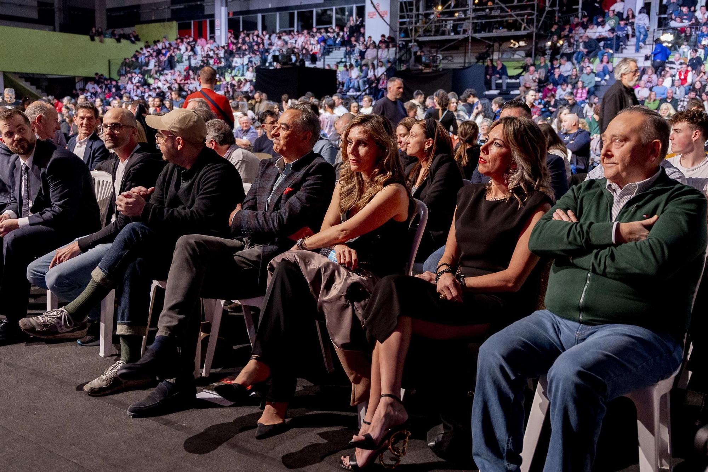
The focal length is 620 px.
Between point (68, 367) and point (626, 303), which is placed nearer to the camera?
point (626, 303)

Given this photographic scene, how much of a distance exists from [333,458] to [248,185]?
214 cm

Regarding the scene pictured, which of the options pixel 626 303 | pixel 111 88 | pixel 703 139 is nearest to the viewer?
pixel 626 303

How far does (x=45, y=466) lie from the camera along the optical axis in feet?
6.80

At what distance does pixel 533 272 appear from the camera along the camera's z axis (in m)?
2.25

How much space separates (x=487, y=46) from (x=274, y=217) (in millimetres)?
15205

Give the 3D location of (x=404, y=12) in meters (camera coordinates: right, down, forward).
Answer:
(1.49, -6.54, 18.06)

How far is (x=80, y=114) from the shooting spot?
4883 millimetres

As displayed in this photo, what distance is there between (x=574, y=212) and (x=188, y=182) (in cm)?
181

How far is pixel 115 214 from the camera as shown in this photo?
11.7 ft

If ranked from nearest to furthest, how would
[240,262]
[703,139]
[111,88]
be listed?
[240,262] → [703,139] → [111,88]

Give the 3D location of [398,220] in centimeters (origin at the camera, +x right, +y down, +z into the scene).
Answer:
(18, -6, 251)

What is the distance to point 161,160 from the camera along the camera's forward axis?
3396 millimetres

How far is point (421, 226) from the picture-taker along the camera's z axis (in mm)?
2598

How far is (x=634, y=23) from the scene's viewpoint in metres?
14.5

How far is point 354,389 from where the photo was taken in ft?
7.43

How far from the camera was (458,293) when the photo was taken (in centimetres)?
212

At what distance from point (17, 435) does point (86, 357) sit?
892 millimetres

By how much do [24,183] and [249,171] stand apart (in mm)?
1409

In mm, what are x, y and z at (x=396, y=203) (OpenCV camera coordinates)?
(168, -128, 2457)

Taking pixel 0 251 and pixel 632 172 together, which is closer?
pixel 632 172

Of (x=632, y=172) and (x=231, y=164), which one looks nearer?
(x=632, y=172)

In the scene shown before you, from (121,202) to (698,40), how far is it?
44.9 ft
